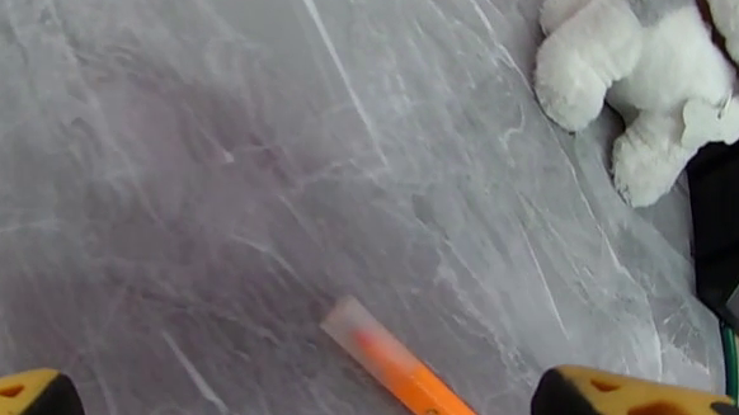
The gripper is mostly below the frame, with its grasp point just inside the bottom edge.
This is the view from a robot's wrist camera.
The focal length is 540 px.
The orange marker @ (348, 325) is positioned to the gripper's right.
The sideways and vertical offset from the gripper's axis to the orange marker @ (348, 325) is 1.1 cm right and 4.8 cm down.
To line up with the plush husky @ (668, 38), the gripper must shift right.
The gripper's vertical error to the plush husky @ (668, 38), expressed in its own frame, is 2.5 cm up.
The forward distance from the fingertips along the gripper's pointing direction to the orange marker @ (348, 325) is 6.5 cm.
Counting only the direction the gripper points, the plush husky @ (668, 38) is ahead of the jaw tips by 18.4 cm.
